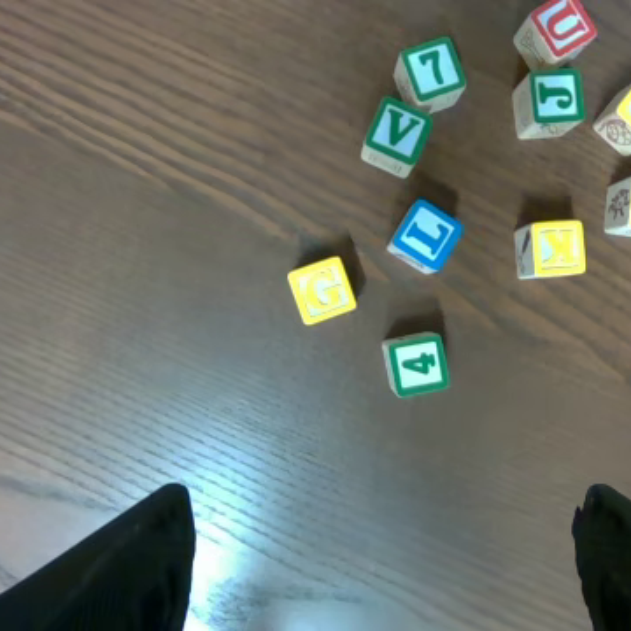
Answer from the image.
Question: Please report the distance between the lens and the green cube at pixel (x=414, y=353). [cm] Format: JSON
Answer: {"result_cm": 31.3}

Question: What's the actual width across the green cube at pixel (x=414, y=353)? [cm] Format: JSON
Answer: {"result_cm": 3.4}

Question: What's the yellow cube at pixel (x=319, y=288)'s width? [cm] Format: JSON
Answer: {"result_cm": 2.9}

